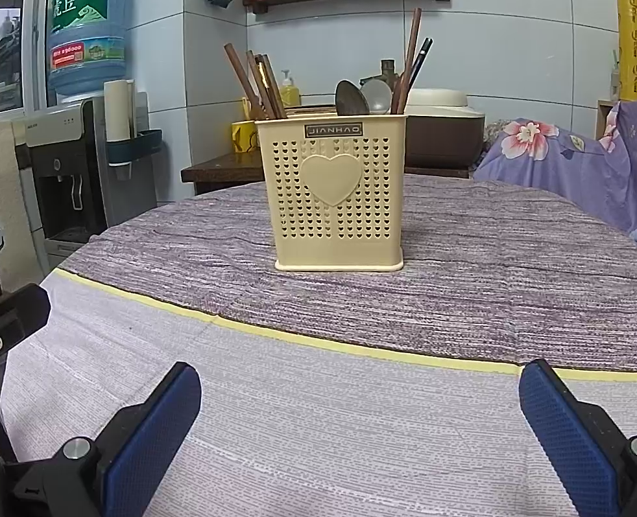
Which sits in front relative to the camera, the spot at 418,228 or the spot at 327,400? The spot at 327,400
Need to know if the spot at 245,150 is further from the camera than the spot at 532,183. Yes
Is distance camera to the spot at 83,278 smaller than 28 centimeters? No
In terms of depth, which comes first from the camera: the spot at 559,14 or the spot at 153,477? The spot at 153,477
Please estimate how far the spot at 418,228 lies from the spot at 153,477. 46.7 centimeters
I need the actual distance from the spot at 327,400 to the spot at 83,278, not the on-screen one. 35.5 centimeters
